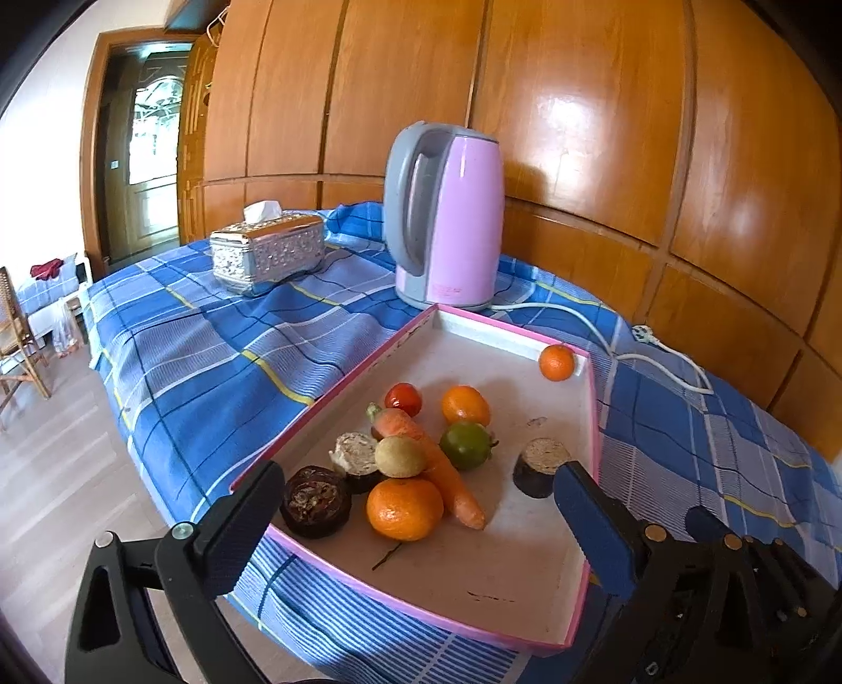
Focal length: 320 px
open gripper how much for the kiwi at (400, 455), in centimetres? The width across the kiwi at (400, 455) works out to 2.7 centimetres.
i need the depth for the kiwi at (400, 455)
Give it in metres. The camera sees the kiwi at (400, 455) at a depth of 0.168 metres.
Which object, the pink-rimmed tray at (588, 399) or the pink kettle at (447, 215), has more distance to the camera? Between the pink-rimmed tray at (588, 399) and the pink kettle at (447, 215), the greater distance from the camera belongs to the pink kettle.
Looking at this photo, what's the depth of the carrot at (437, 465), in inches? Measured from the camera, the carrot at (437, 465) is 7.2 inches away.
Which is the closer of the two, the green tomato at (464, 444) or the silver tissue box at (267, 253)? Comparing the green tomato at (464, 444) and the silver tissue box at (267, 253), the smaller distance from the camera belongs to the green tomato.
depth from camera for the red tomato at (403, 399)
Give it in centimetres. Seen from the camera, the red tomato at (403, 399) lies at a depth of 23.3 centimetres.
